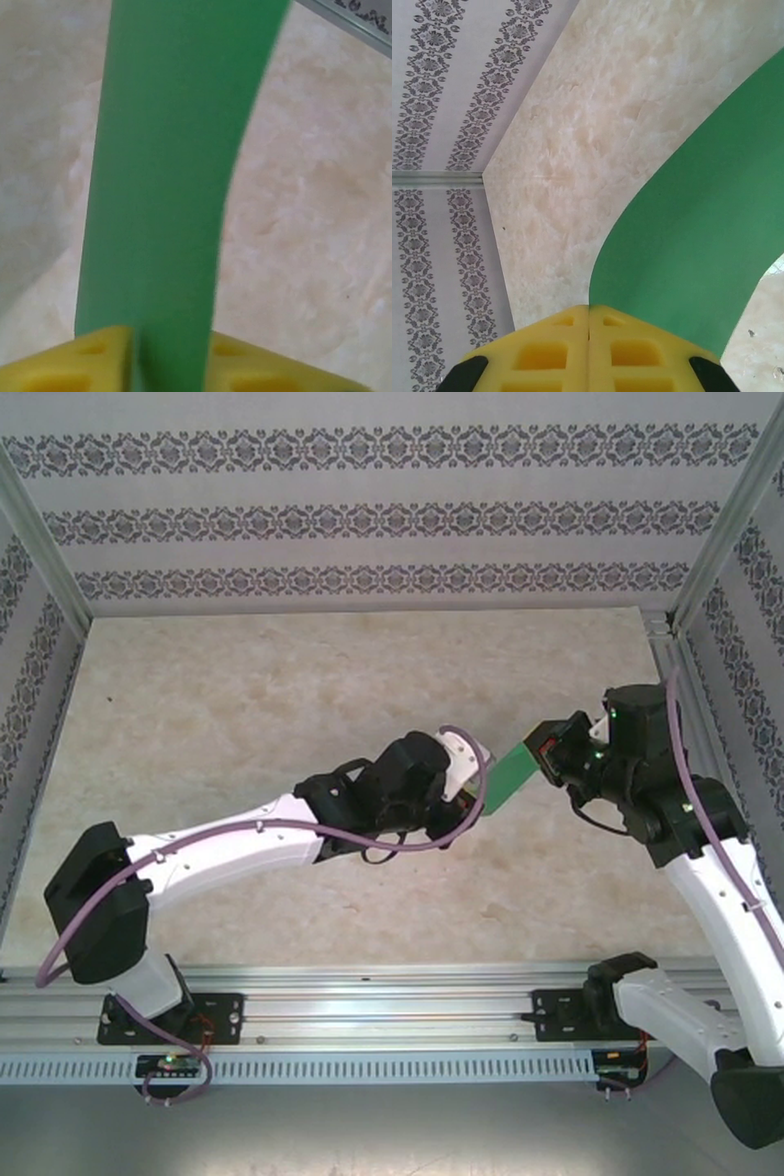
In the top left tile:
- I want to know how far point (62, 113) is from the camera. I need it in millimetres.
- 330 millimetres
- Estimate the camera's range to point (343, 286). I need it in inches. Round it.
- 13 inches
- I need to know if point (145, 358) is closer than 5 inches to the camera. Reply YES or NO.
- YES
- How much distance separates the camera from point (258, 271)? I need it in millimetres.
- 313 millimetres
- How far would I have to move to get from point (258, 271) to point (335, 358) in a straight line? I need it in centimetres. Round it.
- 8 centimetres
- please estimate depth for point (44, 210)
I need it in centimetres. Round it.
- 29 centimetres
